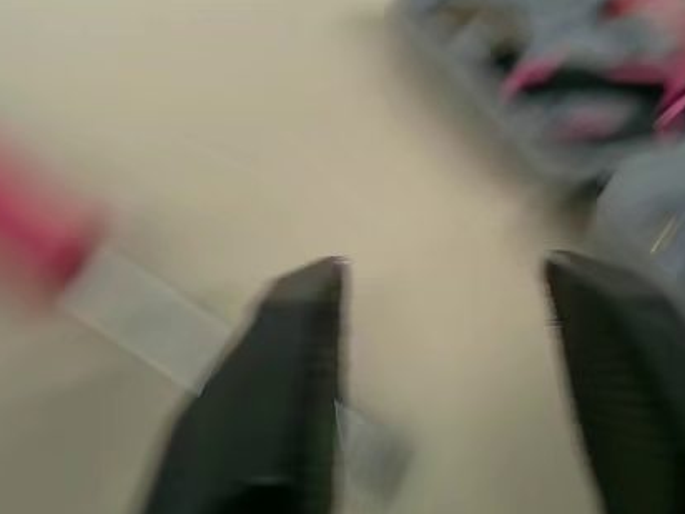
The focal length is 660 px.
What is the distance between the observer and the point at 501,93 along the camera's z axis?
0.221 m

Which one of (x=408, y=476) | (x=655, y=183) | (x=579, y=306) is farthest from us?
(x=655, y=183)

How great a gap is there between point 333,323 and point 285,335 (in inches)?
0.42

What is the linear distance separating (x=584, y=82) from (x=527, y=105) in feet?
0.121

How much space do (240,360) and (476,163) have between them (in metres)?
0.156

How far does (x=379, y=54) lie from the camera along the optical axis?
244 millimetres

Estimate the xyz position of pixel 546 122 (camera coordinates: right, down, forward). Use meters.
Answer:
(0.070, -0.046, 0.217)

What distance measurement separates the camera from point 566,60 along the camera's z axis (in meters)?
0.248

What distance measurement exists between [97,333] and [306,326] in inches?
3.41

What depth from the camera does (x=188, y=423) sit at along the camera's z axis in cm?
6.7

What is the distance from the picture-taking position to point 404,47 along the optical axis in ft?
0.822

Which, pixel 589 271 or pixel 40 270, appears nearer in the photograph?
pixel 589 271

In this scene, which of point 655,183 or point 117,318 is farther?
point 655,183

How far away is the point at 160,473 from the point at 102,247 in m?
0.107

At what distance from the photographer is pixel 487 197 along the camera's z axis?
20.2cm

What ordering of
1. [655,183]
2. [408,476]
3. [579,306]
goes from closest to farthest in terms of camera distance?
[579,306] < [408,476] < [655,183]

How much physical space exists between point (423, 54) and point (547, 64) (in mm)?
48

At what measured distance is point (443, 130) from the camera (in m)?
0.219

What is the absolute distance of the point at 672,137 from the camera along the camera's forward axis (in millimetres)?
227

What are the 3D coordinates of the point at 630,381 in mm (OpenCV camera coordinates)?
(31, 13, 68)

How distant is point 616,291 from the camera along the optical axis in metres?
0.078

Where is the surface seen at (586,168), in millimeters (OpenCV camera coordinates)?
(77, -28, 201)
